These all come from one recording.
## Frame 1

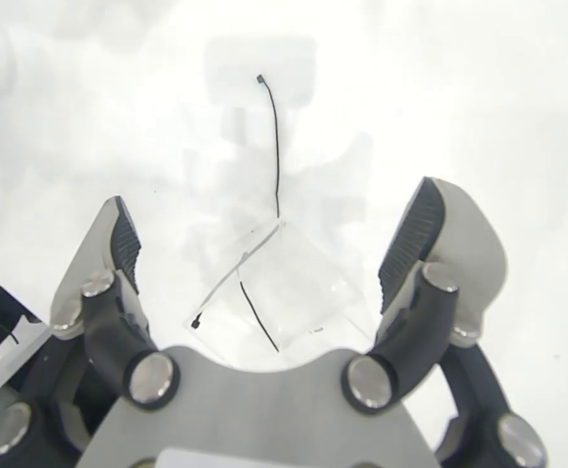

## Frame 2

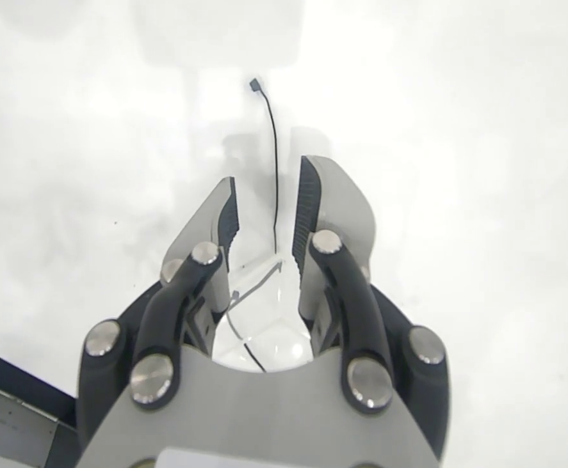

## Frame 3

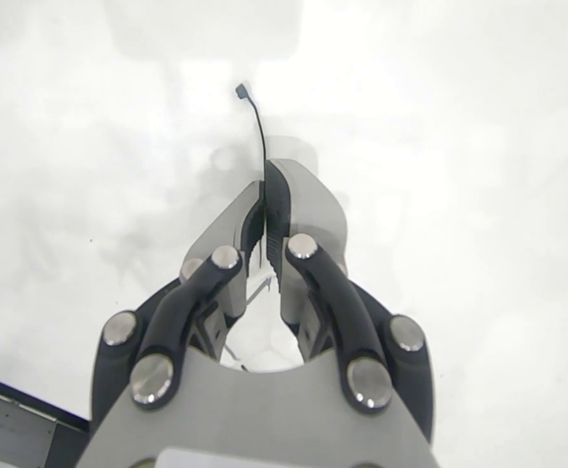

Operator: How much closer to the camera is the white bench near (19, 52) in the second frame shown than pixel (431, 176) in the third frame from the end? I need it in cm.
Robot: 8.2 centimetres
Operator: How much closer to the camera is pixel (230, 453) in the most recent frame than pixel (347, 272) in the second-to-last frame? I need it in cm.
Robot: 2.3 centimetres
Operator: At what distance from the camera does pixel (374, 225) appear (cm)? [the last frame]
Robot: approximately 14.7 centimetres
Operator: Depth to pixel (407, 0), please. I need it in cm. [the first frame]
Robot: approximately 13.8 centimetres
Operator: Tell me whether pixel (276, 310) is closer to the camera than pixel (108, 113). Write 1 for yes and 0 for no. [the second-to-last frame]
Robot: 0
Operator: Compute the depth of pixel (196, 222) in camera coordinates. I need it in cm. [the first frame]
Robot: approximately 21.4 centimetres
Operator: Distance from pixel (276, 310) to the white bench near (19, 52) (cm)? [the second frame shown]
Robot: approximately 19.5 centimetres
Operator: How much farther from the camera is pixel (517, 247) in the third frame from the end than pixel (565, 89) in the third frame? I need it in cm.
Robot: 9.7 centimetres
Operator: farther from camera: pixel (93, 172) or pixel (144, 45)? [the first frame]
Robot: pixel (93, 172)
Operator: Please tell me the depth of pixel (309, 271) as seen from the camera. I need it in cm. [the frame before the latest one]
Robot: approximately 8.9 centimetres
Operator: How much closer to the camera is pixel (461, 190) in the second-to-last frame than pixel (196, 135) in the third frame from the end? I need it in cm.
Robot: 3.2 centimetres
